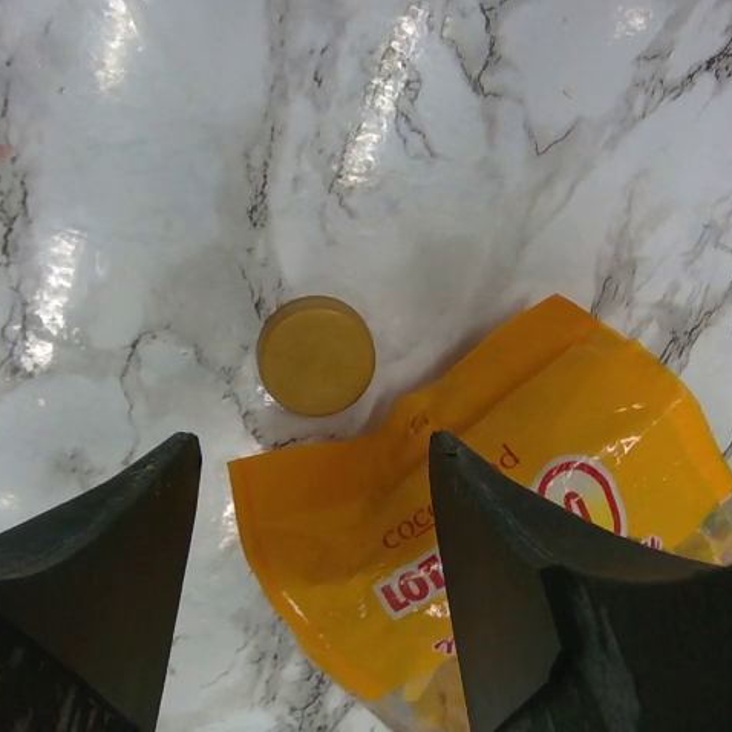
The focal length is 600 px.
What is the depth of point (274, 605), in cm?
17.2
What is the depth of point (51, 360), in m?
0.202
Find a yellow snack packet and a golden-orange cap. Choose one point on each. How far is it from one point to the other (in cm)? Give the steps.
Yellow snack packet: at (532, 458), depth ≈ 15.7 cm
Golden-orange cap: at (314, 357), depth ≈ 19.9 cm
Offset in the image plane ≈ 6.4 cm
Depth offset = 19.9 − 15.7 = 4.2 cm
Total distance = √(offset in the image plane² + depth offset²) = √(6.4² + 4.2²) = 7.7 cm
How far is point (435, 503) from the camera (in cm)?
13.6
